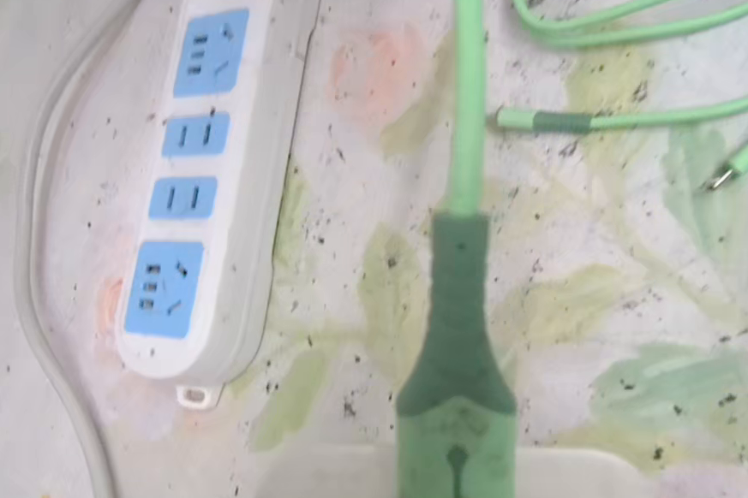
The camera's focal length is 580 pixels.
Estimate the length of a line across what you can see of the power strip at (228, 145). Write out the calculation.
True span ≈ 5.4 cm
Edges: (161, 133), (288, 157)
Span in pixels = sqrt((288 - 161)^2 + (157 - 133)^2) = 129 px
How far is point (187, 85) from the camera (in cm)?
24.2
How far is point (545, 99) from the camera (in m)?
0.206
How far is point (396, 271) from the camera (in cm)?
21.7
